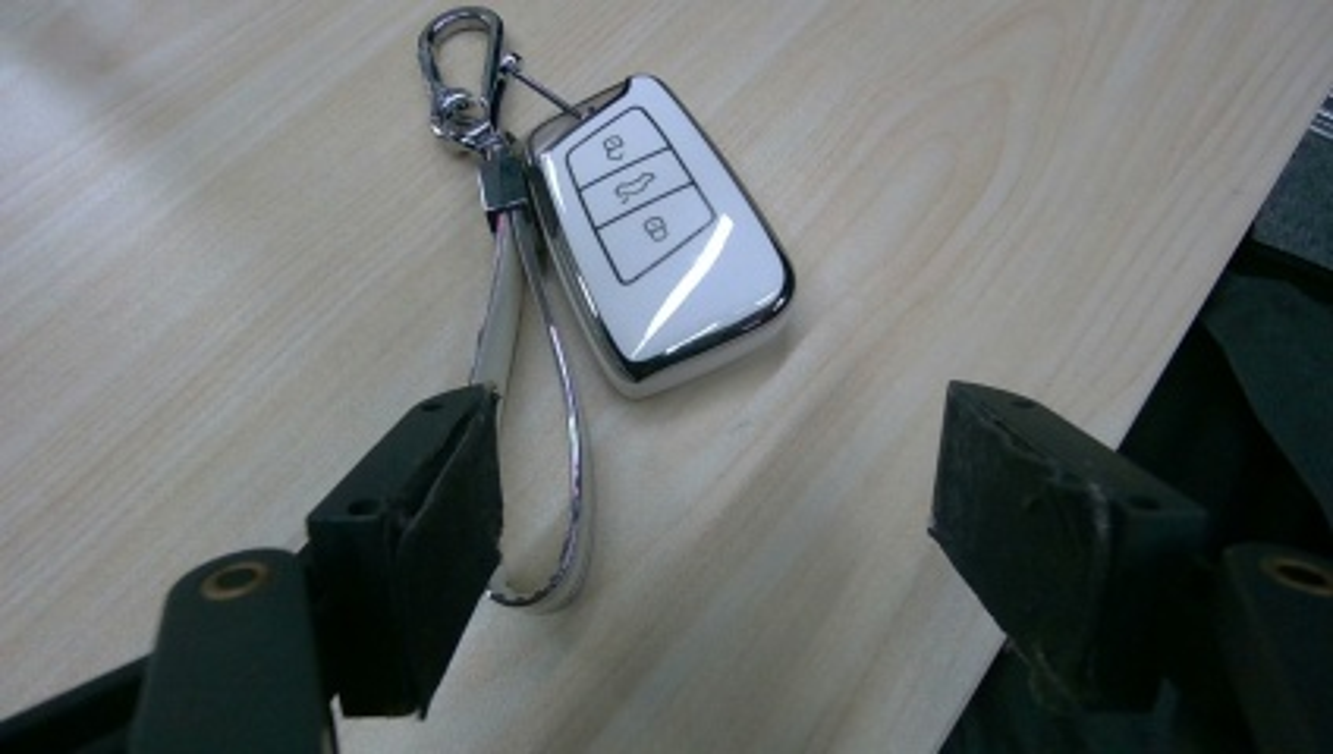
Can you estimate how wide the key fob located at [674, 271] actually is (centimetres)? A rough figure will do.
4
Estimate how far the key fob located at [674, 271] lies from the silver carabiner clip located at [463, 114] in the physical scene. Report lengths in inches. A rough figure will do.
3
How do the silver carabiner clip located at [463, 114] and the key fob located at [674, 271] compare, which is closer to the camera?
key fob
